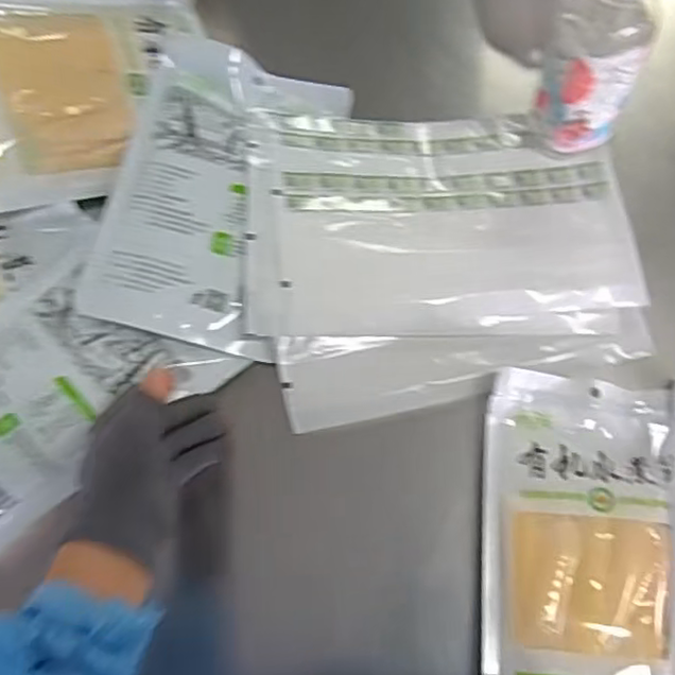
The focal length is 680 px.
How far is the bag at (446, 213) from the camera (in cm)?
56.2
